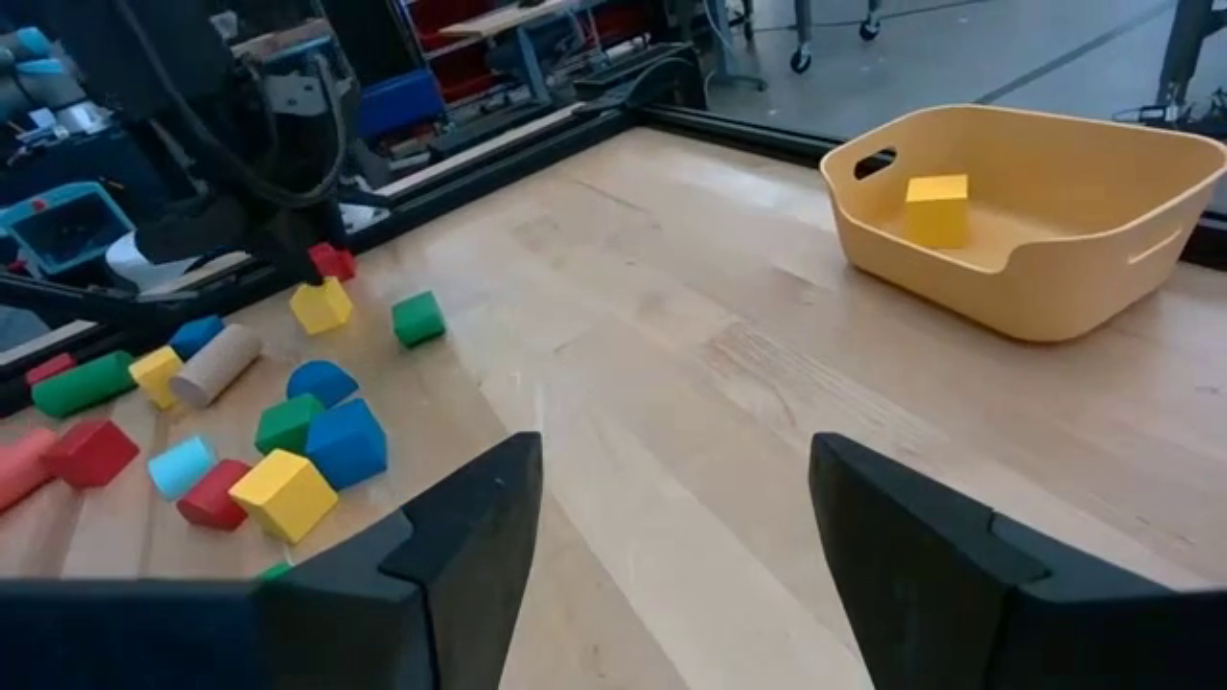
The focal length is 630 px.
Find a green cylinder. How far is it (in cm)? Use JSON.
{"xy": [91, 382], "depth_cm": 46.1}
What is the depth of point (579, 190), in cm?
57.6
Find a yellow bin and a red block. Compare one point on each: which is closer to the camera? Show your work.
Yellow bin: at (1088, 188), depth ~ 30.2 cm
Red block: at (96, 449), depth ~ 38.0 cm
Comparison: 30.2 < 38.0
Answer: yellow bin
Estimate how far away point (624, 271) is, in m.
0.429
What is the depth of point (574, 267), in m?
0.452
